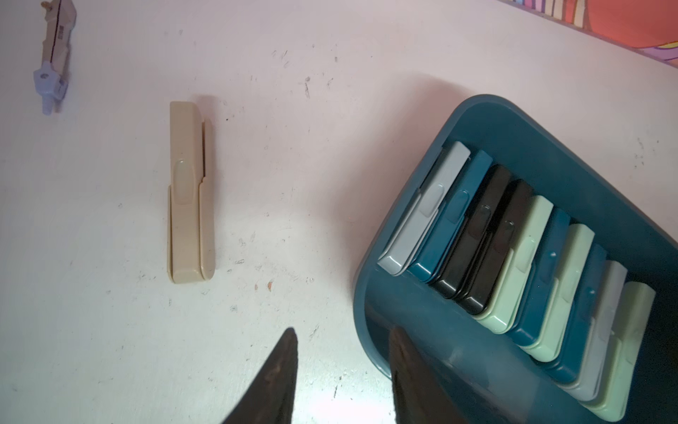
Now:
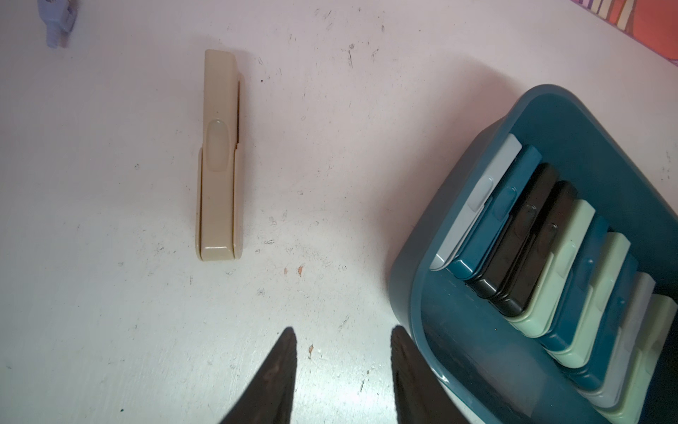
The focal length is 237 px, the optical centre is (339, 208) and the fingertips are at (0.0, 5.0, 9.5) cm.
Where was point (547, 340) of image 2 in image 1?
[514, 335]
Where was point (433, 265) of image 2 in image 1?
[391, 269]
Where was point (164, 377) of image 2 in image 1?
[148, 392]
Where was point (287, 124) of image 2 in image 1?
[252, 155]
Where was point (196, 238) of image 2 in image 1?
[168, 264]
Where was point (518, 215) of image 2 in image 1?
[472, 216]
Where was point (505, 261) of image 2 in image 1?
[463, 262]
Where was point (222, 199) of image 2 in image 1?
[189, 228]
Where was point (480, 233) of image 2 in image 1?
[436, 237]
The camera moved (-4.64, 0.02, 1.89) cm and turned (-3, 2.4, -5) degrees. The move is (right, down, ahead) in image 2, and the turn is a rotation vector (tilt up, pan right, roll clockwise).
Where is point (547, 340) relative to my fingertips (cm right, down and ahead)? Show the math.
Match in image 1: (514, 335)
Lens distortion: small
Corrected for the turn = (514, 335) rotated by (3, -2.4, 5) degrees = (484, 330)
Parallax in x = 484 - 547 = -63 px
Pixels from centre = 484 - 339 = 145 px
Depth = (focal length * move right - pixels from centre * move ahead) / parallax = (237 * (-4.64) - 145 * 1.89) / (-63) = (-1099.68 - 274.05) / (-63) = -1373.73 / (-63) = 21.8 cm
Right of the camera ≈ 19.2 cm
Down from the camera ≈ 11.4 cm
From the fingertips = (right, down, depth) - fingertips = (19.2, 11.4, 21.8) - (0.0, 5.0, 9.5) = (19.2, 6.4, 12.3) cm
If I closed now, would that point be between the fingertips? no
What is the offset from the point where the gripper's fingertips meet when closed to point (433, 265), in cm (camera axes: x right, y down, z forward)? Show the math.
Match in image 1: (391, 269)
Lens distortion: small
Corrected for the turn = (391, 269) rotated by (3, -2.4, 5) degrees = (375, 259)
Parallax in x = 375 - 433 = -58 px
Pixels from centre = 375 - 339 = 36 px
Depth = (focal length * move right - pixels from centre * move ahead) / parallax = (237 * (-4.64) - 36 * 1.89) / (-58) = (-1099.68 - 68.04) / (-58) = -1167.72 / (-58) = 20.1 cm
Right of the camera ≈ 8.0 cm
Down from the camera ≈ 4.5 cm
From the fingertips = (right, down, depth) - fingertips = (8.0, 4.5, 20.1) - (0.0, 5.0, 9.5) = (8.0, -0.5, 10.6) cm
If I closed now, would that point be between the fingertips? no
